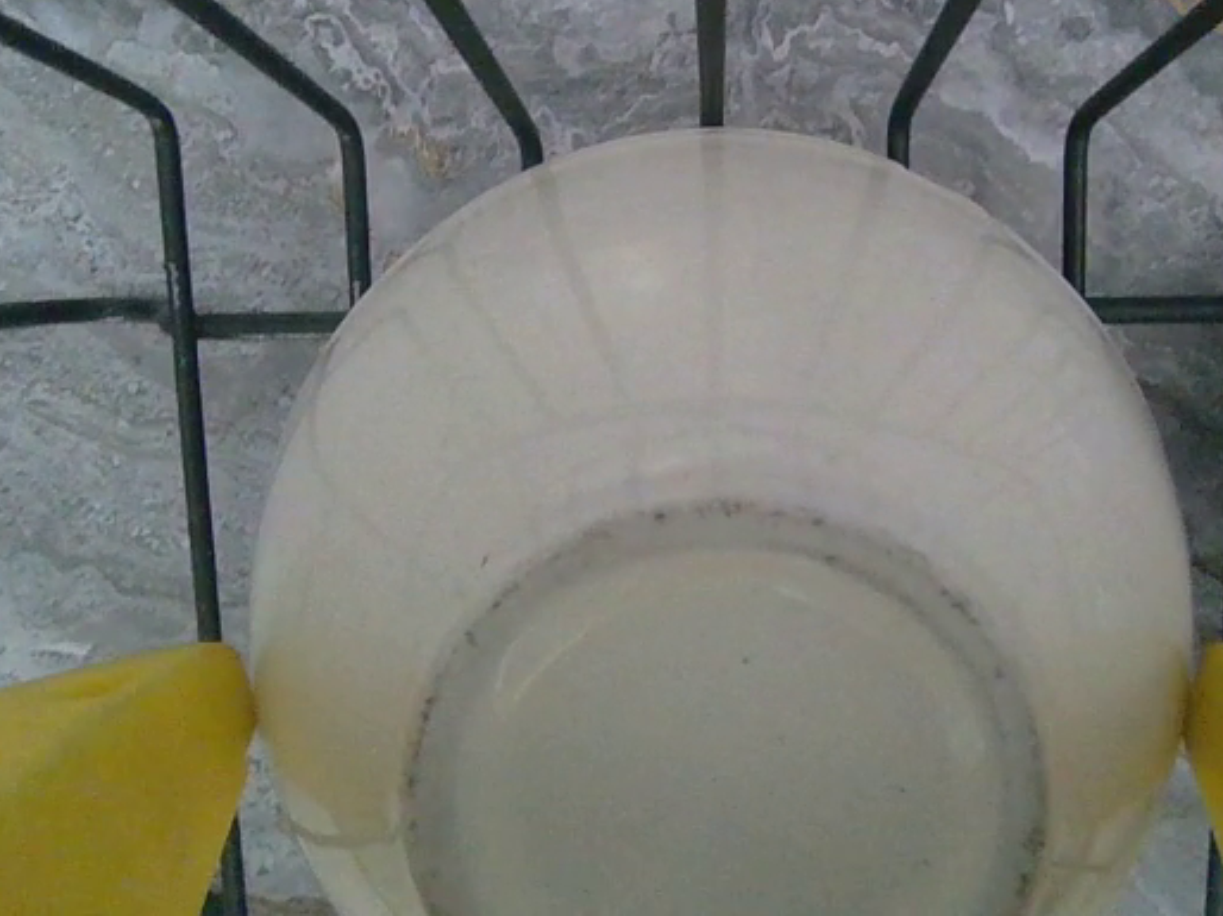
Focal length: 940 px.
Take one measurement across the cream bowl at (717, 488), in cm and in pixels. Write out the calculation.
Real size ≈ 8.7 cm
Edge pixels: (262, 522), (1181, 522)
Size in pixels = 1181 − 262 = 919 px
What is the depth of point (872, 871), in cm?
7.6
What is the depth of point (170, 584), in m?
0.16
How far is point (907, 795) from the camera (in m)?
0.07
